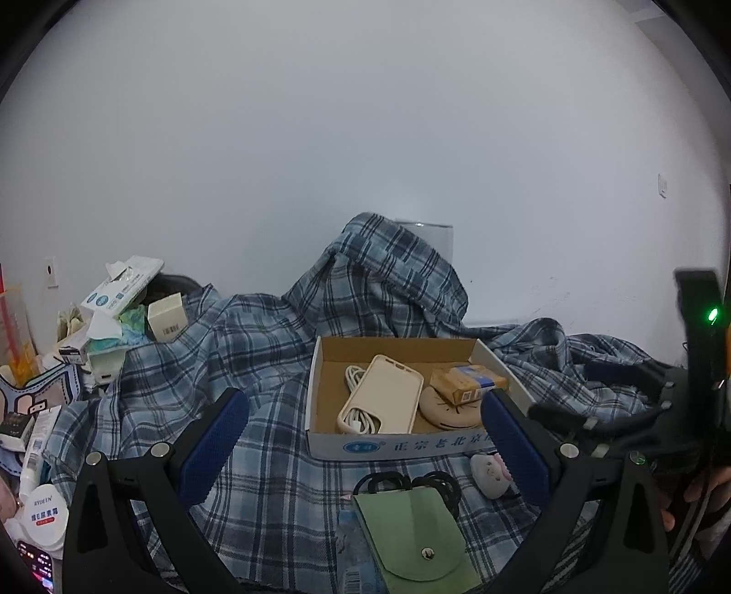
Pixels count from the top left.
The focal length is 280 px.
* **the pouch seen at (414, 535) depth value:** 5.3 inches
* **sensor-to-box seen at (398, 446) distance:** 8.8 inches
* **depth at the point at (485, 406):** 4.1 inches
